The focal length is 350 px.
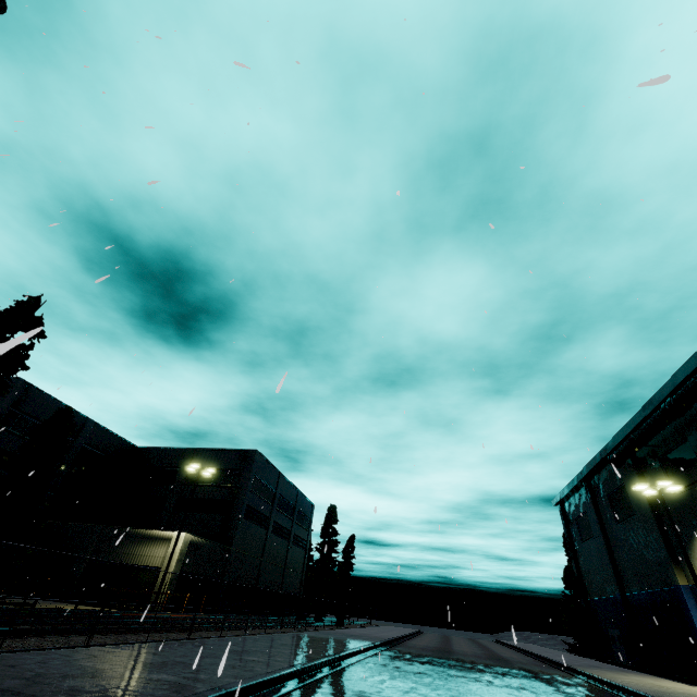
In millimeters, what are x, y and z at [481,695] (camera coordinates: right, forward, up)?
(4259, 11125, -11073)

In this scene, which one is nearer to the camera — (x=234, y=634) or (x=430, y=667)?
(x=430, y=667)

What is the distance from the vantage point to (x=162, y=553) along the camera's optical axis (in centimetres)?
2738

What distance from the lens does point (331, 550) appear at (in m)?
70.2

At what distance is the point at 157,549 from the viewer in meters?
27.7

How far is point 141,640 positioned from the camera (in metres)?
12.1

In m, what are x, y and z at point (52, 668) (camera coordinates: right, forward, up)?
(-5.95, 7.01, -6.43)

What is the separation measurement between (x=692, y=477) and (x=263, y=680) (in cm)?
2887

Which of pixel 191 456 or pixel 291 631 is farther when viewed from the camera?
pixel 191 456

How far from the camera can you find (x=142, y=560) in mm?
27375

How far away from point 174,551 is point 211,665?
21.9 m

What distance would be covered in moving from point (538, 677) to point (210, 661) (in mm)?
16847

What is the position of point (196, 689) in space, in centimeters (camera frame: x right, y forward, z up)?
(-291, 668, -655)

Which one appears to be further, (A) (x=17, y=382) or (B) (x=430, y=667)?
(A) (x=17, y=382)

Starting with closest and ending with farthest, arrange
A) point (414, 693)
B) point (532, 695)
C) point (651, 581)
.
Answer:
point (414, 693)
point (532, 695)
point (651, 581)

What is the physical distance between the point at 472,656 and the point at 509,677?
11143 millimetres

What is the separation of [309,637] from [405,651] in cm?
657

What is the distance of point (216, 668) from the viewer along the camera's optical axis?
8859 mm

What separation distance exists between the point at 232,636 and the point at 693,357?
29.9 metres

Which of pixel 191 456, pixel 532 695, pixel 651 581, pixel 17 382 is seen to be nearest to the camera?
pixel 532 695

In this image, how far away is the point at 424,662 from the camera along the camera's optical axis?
17688 millimetres

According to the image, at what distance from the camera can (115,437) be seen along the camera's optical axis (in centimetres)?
4059

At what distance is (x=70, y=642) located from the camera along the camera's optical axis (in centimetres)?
1009
